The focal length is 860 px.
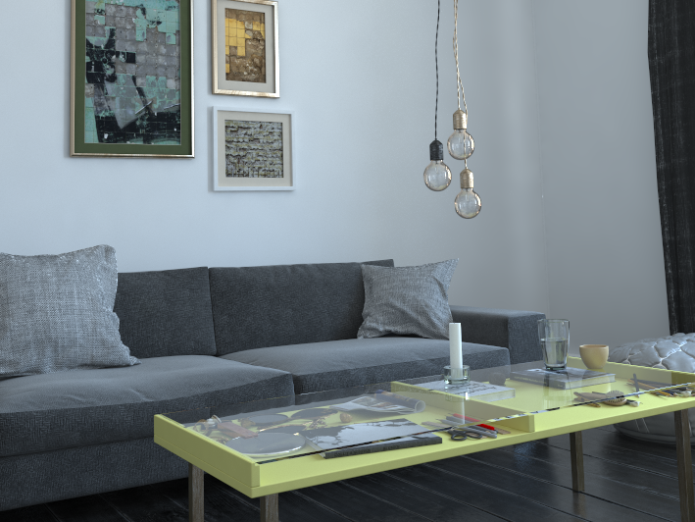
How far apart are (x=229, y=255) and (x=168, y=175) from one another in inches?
19.0

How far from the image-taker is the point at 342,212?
4.49 meters

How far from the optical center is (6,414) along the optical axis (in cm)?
261

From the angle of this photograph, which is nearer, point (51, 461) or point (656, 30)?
point (51, 461)

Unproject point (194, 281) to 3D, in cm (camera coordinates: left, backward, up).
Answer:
(64, -371, -8)

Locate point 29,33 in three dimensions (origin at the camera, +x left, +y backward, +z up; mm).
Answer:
(1373, -3726, 981)

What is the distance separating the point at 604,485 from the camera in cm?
285

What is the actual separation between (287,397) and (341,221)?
563cm

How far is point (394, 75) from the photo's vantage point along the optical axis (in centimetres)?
465

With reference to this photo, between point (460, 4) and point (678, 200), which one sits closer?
point (678, 200)

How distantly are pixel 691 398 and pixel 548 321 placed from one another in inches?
20.0

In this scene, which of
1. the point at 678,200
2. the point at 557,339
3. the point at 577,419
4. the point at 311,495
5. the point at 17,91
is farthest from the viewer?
the point at 678,200

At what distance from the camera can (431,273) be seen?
3922mm

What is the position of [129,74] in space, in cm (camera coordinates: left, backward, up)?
(100, -394, 85)

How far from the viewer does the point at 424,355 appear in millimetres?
3364

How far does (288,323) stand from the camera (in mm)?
3848

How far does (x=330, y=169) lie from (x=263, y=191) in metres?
0.40

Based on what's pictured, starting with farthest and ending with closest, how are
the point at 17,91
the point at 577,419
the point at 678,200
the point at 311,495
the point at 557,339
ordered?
the point at 678,200
the point at 17,91
the point at 311,495
the point at 557,339
the point at 577,419

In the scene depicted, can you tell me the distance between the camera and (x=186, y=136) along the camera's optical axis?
4.07 m

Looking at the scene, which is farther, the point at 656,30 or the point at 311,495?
the point at 656,30

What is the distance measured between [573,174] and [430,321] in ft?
5.36

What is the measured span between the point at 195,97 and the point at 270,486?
107 inches

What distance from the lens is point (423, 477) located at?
10.1 ft
